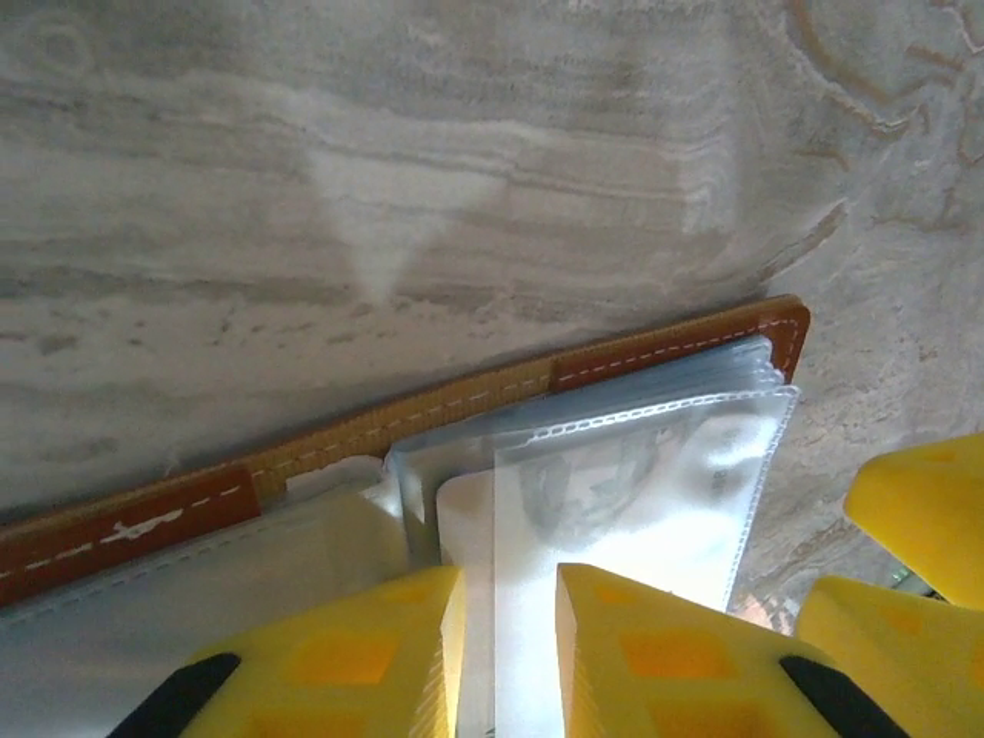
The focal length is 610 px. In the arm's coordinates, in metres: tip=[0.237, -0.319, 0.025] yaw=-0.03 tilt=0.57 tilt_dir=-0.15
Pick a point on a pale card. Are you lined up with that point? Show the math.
Pale card: at (466, 531)
Spot straight below the gripper: (499, 586)
Offset right in the picture ≈ -0.005 m
Offset up in the picture ≈ 0.014 m
Picture right, in the arm's axes = (cos(yaw), sin(yaw)) = (cos(-0.03), sin(-0.03)) = (1.000, -0.030)
Picture up, in the arm's axes = (-sin(yaw), cos(yaw)) = (0.030, 1.000)
Move = offset right × picture right + offset up × picture up = -0.005 × (1.000, -0.030) + 0.014 × (0.030, 1.000) = (-0.005, 0.014) m
New position = tip + move = (0.237, -0.319) + (-0.005, 0.014) = (0.232, -0.305) m
Distance to move = √((-0.005)² + 0.014²) = 0.015 m
Lined up (within 0.02 m)? 0.015 < 0.02, so yes
